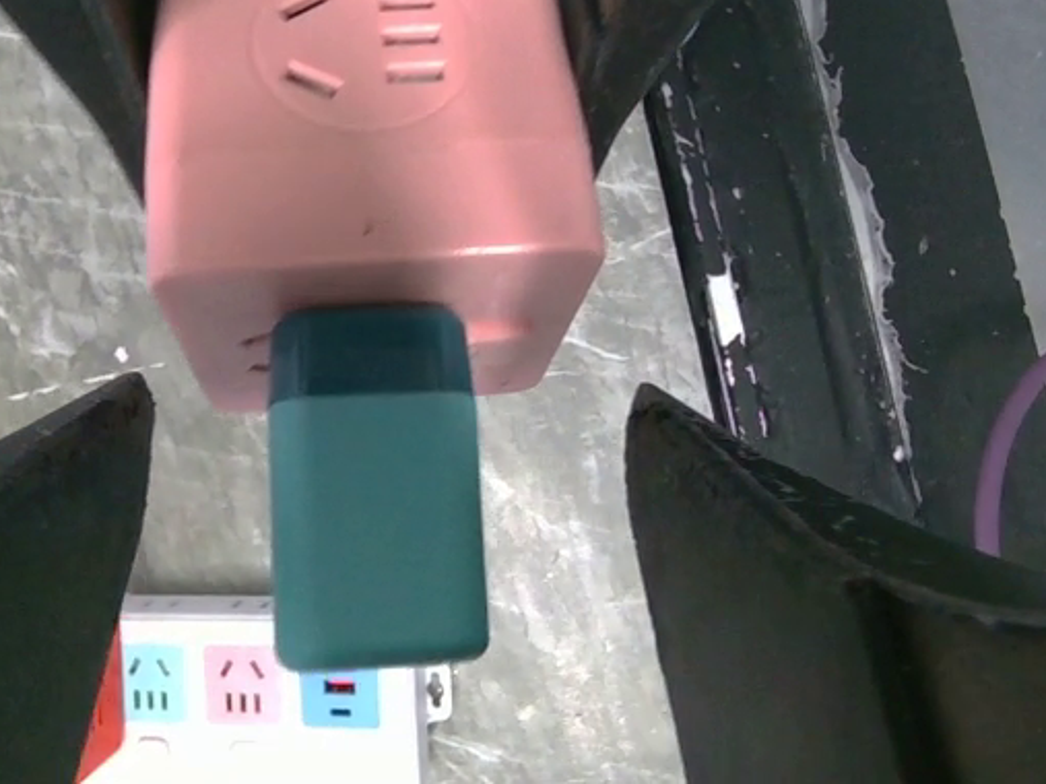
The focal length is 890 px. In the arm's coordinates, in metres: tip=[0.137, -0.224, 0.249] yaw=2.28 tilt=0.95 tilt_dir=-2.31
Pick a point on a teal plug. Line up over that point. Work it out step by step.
Teal plug: pixel (374, 459)
Going straight down, the gripper lands at: (388, 398)
Gap right in the picture ≈ 0.007 m
Gap up in the picture ≈ -0.004 m
Picture right, in the arm's axes = (cos(yaw), sin(yaw)) = (cos(2.28), sin(2.28)) = (-0.651, 0.759)
Picture up, in the arm's axes = (-sin(yaw), cos(yaw)) = (-0.759, -0.651)
Move = gap right × picture right + gap up × picture up = 0.007 × (-0.651, 0.759) + (-0.004) × (-0.759, -0.651) = (-0.002, 0.008) m
Target = tip + move = (0.137, -0.224) + (-0.002, 0.008) = (0.135, -0.216) m
Distance to move = √((-0.002)² + 0.008²) = 0.008 m
Already lined up (within 0.02 m)? 0.008 < 0.02, so yes
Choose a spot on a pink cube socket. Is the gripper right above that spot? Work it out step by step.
Pink cube socket: pixel (370, 149)
Going straight down, the gripper lands at: (388, 398)
Gap right in the picture ≈ 0.004 m
Gap up in the picture ≈ 0.034 m
Picture right, in the arm's axes = (cos(yaw), sin(yaw)) = (cos(2.28), sin(2.28)) = (-0.651, 0.759)
Picture up, in the arm's axes = (-sin(yaw), cos(yaw)) = (-0.759, -0.651)
Move = gap right × picture right + gap up × picture up = 0.004 × (-0.651, 0.759) + 0.034 × (-0.759, -0.651) = (-0.028, -0.019) m
Target = tip + move = (0.137, -0.224) + (-0.028, -0.019) = (0.109, -0.243) m
Distance to move = √((-0.028)² + (-0.019)²) = 0.034 m
Lined up (within 0.02 m)? 0.034 ≥ 0.02, so no
